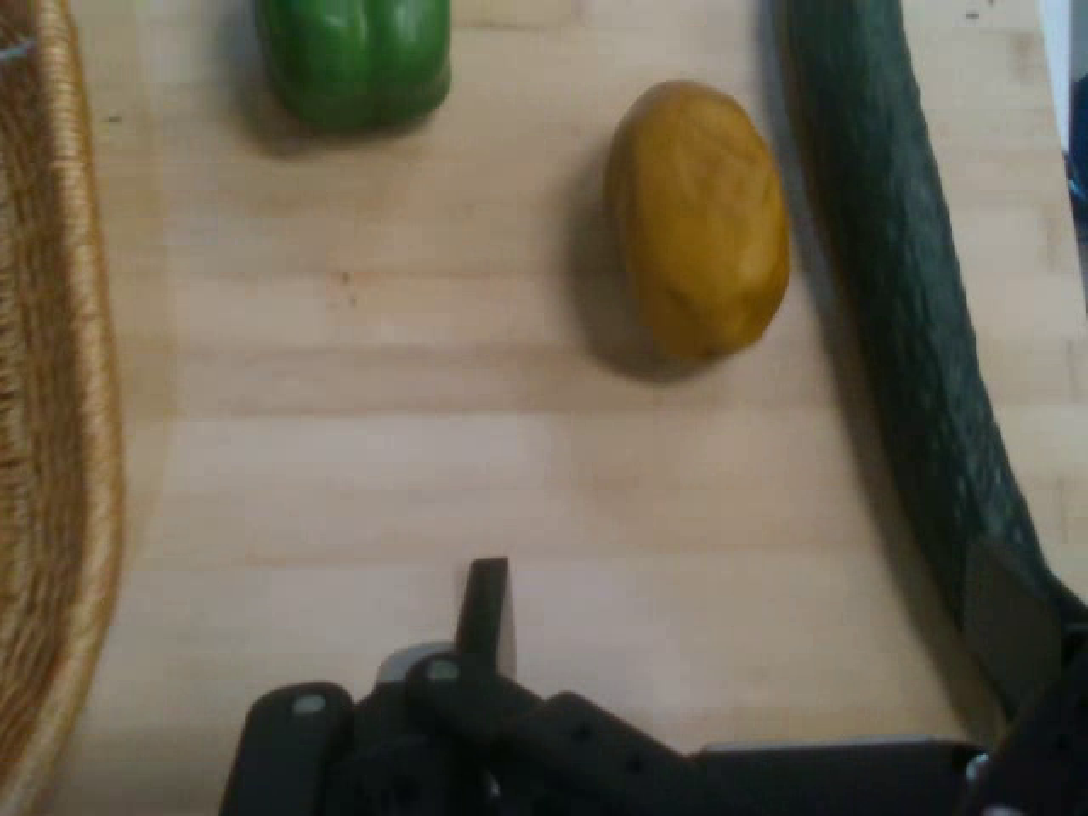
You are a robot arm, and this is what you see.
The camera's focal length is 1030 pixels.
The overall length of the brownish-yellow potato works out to 0.092 meters.
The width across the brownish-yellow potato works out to 0.053 meters.
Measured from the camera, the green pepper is 0.323 meters away.
